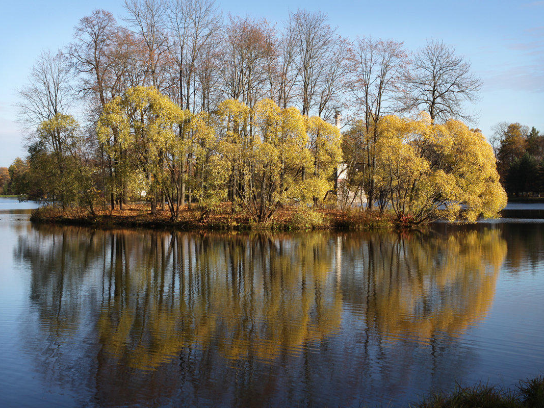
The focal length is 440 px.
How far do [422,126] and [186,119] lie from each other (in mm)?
16766

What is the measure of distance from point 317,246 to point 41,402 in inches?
694

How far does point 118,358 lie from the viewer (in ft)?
24.7

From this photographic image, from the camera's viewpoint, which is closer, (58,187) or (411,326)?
(411,326)

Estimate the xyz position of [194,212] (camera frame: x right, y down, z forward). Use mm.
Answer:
(-5951, 684, 33537)

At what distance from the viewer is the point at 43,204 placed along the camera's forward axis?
41291 mm

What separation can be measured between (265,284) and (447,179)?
2137 centimetres

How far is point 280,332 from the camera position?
9016 millimetres

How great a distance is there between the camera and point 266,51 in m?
34.7

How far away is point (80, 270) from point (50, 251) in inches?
238

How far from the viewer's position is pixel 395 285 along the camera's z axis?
1358 centimetres

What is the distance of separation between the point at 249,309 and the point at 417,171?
23938 millimetres

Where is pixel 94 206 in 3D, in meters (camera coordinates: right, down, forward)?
(-15.63, 0.24, 38.15)

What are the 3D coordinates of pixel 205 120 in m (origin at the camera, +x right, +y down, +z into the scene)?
(-4.77, -5.95, 31.21)

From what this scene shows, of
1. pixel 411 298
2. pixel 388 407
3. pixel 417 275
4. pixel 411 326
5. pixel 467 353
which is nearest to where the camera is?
pixel 388 407

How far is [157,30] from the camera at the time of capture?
117 ft

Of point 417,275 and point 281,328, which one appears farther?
point 417,275

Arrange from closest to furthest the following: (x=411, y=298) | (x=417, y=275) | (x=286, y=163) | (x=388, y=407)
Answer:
(x=388, y=407), (x=411, y=298), (x=417, y=275), (x=286, y=163)

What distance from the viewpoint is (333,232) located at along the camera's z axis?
3002cm

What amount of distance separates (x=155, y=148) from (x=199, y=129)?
3.35 m

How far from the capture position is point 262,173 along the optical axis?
29791 mm

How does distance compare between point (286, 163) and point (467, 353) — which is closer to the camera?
point (467, 353)

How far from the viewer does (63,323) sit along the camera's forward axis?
9.54 m
